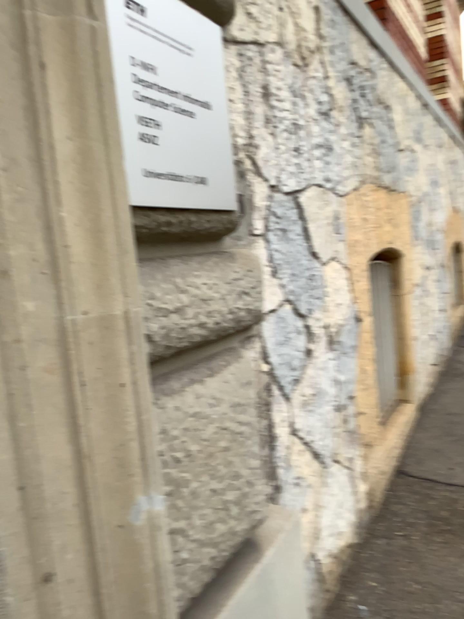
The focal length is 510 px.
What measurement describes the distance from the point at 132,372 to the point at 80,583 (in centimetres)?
30

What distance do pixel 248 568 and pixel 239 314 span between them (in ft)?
1.97

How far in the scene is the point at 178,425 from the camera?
3.24ft

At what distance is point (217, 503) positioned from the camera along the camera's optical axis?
3.58 feet

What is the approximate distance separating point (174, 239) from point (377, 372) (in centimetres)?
179

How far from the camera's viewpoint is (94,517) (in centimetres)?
73

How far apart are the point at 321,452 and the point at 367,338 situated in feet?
2.46

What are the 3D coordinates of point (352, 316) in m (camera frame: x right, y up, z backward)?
(0.55, -0.06, -2.31)

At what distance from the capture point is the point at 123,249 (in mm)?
728

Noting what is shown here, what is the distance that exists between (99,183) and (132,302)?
176mm

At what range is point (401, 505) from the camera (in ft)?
8.19

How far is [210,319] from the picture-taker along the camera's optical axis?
1099 mm

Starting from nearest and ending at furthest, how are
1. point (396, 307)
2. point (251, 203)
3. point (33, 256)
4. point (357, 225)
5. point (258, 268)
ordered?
point (33, 256)
point (258, 268)
point (251, 203)
point (357, 225)
point (396, 307)

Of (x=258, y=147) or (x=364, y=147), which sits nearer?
(x=258, y=147)

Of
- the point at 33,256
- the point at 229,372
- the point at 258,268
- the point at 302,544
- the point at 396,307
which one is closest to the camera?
the point at 33,256

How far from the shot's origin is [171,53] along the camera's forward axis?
98cm

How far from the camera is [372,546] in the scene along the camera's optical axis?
7.18ft

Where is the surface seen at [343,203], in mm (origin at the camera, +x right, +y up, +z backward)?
(489, 434, -2223)

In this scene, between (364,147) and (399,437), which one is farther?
(399,437)

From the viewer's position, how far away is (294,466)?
168cm

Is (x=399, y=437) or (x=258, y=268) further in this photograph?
(x=399, y=437)

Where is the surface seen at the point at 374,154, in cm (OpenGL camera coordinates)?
(76, 78, -269)

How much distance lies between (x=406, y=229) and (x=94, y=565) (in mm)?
3037
